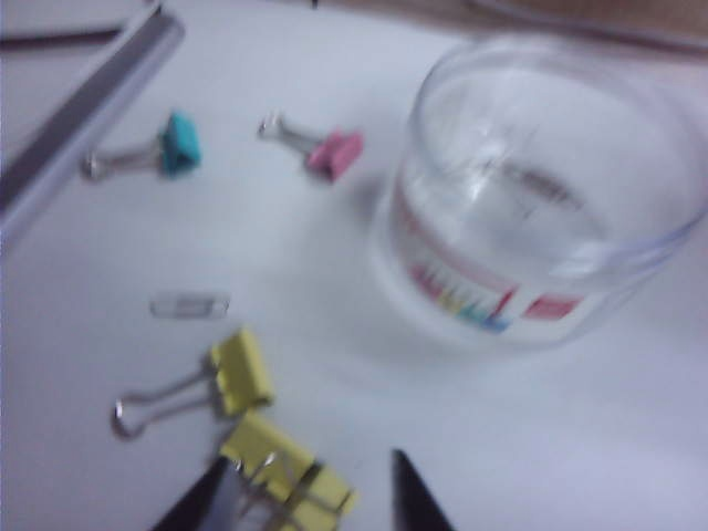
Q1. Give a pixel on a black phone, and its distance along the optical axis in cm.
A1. Not visible.

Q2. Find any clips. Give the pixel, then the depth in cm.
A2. (260, 415), 16.9 cm

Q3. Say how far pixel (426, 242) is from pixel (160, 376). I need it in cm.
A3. ~10.1 cm.

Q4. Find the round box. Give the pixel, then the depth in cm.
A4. (531, 199), 23.1 cm

